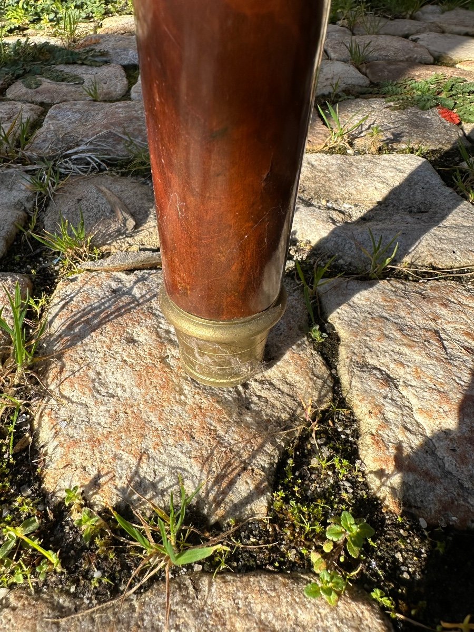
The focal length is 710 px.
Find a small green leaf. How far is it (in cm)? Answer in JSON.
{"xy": [197, 554], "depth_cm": 23.2}
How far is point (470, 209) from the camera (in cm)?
38.0
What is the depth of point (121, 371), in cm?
29.3
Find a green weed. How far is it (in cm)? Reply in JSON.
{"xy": [327, 558], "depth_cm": 24.3}
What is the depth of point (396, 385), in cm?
29.0
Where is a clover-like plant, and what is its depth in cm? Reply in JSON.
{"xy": [349, 532], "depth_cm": 24.3}
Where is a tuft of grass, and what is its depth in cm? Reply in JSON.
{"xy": [313, 293], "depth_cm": 33.1}
